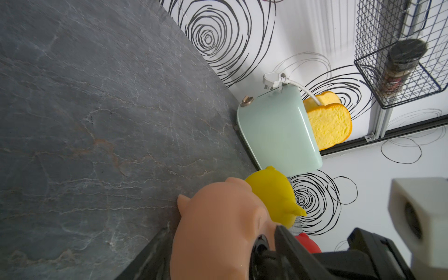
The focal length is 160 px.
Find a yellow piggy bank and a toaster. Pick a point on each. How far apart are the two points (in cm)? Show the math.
Yellow piggy bank: at (271, 191), depth ≈ 28.2 cm
Toaster: at (273, 131), depth ≈ 36.7 cm
Offset in the image plane ≈ 11.1 cm
Depth offset = 36.7 - 28.2 = 8.5 cm
Total distance = √(offset in the image plane² + depth offset²) = √(11.1² + 8.5²) = 14.0 cm
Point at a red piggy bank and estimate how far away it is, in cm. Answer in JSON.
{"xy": [308, 242], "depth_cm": 38.4}
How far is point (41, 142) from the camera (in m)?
0.114
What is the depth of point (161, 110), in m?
0.221
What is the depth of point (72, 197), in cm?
12.0
